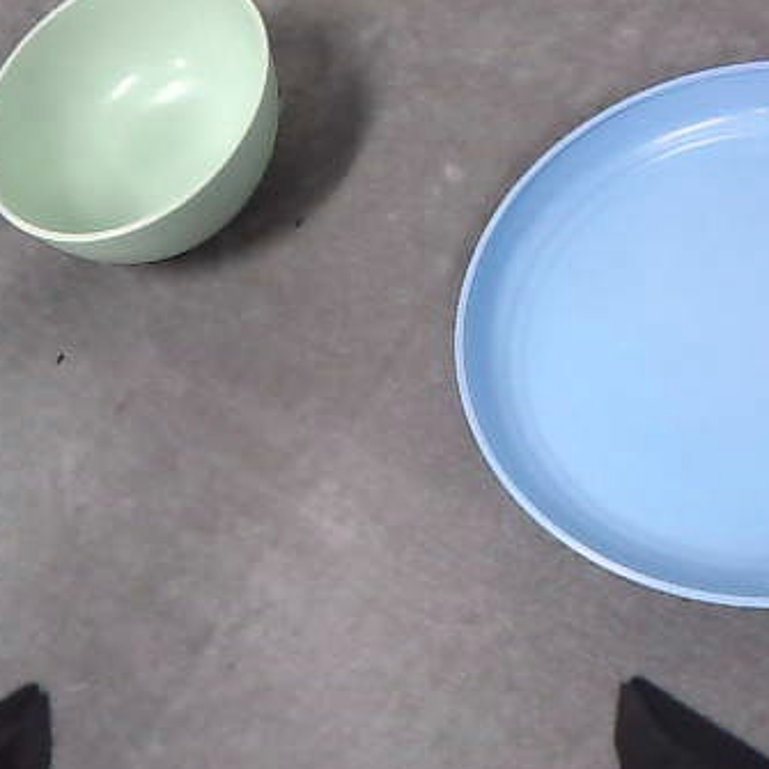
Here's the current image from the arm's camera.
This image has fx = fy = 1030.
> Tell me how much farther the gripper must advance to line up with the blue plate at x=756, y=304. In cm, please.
26.2 cm
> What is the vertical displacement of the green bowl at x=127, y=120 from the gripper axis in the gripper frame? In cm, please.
4.8 cm up
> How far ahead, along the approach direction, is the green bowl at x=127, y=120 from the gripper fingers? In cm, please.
41.1 cm
